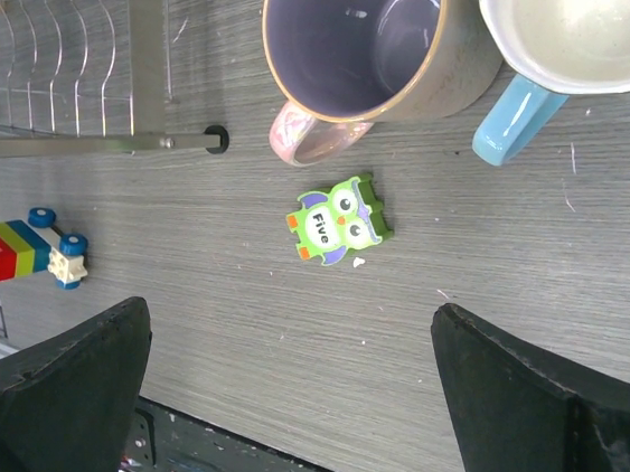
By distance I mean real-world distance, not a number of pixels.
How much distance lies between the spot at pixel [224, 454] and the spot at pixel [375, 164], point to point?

Roughly 34cm.

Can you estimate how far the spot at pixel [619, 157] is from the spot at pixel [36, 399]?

I get 29cm.

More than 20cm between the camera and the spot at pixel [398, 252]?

yes

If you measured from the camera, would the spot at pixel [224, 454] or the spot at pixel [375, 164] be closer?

The spot at pixel [375, 164], by the look of it.

